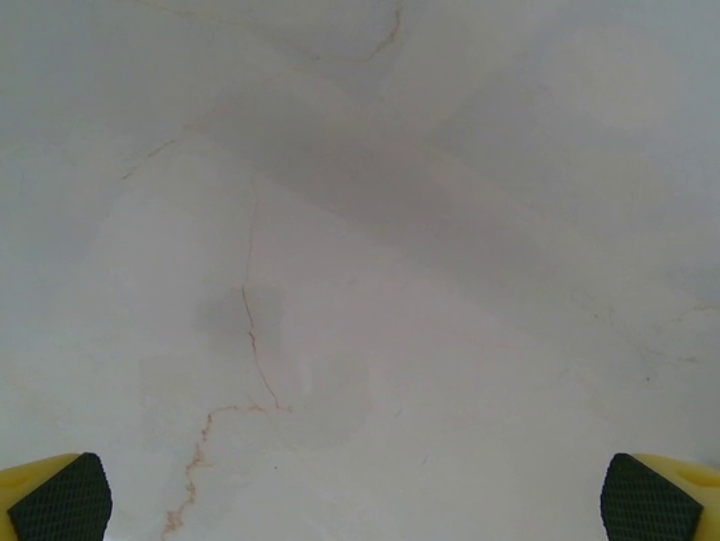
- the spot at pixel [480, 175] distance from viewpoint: 8.8 inches
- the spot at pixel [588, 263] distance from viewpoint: 9.1 inches
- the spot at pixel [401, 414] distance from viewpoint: 8.1 inches
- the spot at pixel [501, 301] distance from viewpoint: 8.7 inches
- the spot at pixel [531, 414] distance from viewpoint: 8.6 inches
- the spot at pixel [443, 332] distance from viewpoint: 8.4 inches
